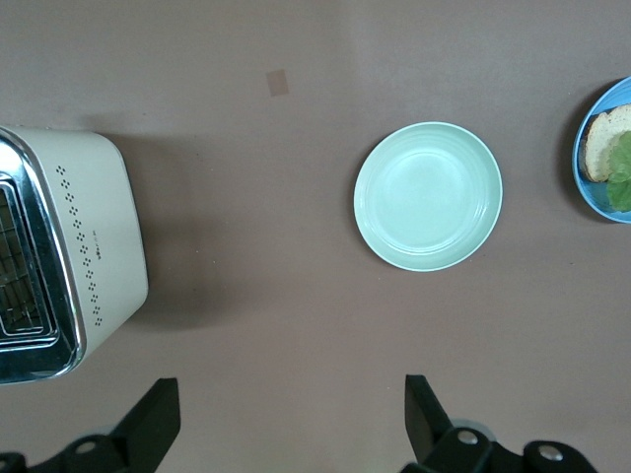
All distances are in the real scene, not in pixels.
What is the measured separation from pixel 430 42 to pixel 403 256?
280 millimetres

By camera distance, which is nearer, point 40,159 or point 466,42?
point 40,159

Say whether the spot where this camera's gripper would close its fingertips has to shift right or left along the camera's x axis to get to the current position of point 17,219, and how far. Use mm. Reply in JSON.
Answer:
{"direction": "left", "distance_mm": 257}

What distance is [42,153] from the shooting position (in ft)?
1.136

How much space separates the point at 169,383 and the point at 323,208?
0.404 metres

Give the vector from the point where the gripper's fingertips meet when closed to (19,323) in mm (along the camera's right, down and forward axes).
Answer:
(-284, 19, 207)

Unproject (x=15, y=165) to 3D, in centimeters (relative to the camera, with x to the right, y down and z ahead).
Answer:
(-26.0, -6.5, 32.4)

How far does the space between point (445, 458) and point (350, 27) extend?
1.636 ft

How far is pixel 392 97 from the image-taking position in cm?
49.6

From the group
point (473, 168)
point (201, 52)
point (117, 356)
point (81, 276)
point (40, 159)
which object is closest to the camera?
point (40, 159)

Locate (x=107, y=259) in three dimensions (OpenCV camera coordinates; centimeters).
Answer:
(-23.3, 2.1, 42.0)

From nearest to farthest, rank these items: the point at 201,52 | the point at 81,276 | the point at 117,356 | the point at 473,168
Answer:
the point at 81,276
the point at 201,52
the point at 473,168
the point at 117,356

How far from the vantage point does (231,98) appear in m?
0.490

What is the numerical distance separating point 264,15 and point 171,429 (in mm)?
478

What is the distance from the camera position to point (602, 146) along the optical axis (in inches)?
19.79

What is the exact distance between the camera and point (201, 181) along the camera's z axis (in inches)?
20.22

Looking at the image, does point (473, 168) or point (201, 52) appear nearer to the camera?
point (201, 52)

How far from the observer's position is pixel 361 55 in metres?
0.483

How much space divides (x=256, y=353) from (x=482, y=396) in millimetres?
366

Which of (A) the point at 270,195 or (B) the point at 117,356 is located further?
(B) the point at 117,356

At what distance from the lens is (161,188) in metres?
0.514

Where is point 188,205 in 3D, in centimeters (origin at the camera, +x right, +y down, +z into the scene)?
(-17.7, -4.8, 52.1)

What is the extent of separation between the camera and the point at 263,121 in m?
0.498

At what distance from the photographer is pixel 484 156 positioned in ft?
1.636

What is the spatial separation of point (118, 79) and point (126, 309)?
290mm

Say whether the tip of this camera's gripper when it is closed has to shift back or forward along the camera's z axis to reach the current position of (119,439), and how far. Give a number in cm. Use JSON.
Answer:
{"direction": "back", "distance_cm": 5.2}

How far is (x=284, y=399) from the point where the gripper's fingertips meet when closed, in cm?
47.5
